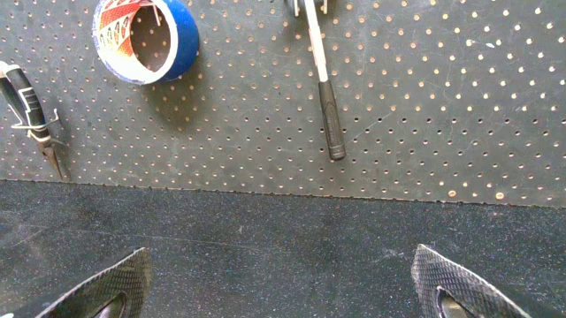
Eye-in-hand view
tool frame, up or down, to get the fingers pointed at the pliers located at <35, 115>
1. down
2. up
1

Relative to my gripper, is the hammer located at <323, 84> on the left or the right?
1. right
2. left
1

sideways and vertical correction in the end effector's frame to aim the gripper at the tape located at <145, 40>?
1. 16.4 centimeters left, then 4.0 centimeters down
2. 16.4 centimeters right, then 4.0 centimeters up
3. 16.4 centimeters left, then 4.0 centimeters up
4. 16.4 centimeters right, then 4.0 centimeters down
3

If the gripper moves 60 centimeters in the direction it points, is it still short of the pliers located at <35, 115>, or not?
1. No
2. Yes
1

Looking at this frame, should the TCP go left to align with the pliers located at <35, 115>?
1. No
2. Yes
2

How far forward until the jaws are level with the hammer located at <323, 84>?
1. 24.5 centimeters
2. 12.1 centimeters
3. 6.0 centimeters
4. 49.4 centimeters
1

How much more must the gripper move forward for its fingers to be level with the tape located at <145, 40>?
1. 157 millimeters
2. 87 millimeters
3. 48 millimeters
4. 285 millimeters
4

